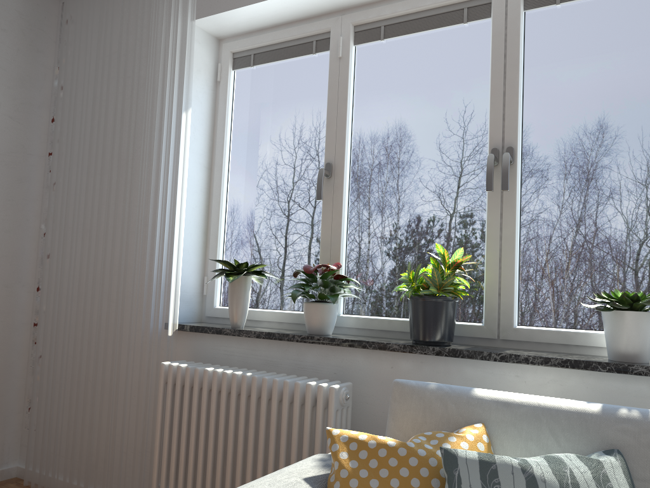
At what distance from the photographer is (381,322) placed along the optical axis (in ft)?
7.88

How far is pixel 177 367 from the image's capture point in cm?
238

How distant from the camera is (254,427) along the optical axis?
216 cm

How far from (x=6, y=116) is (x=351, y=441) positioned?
2777 mm

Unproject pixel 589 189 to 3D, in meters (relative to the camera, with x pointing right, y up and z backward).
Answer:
(0.98, 0.24, -2.08)

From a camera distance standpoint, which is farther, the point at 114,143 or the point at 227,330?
the point at 114,143

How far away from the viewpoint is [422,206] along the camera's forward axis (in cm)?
240

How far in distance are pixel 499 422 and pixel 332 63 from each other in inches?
70.5

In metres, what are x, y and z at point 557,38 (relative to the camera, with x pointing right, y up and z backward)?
(0.90, 0.84, -2.19)

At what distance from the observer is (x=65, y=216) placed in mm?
3056

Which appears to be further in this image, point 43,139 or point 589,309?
point 43,139

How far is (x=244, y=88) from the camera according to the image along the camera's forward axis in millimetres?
2956

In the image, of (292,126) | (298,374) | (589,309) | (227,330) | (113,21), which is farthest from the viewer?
(113,21)

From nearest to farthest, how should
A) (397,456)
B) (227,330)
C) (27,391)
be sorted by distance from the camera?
(397,456) < (227,330) < (27,391)

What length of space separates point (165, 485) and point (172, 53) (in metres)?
1.99

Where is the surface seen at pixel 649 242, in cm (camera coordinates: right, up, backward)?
(113, 4, -197)

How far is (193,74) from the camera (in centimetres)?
286

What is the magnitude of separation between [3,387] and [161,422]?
4.30ft

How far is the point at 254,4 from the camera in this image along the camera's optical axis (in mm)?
2646

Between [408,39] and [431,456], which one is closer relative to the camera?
[431,456]

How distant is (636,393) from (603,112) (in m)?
1.01

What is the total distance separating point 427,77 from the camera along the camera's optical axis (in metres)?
2.44

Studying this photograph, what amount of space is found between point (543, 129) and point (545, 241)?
0.44 meters
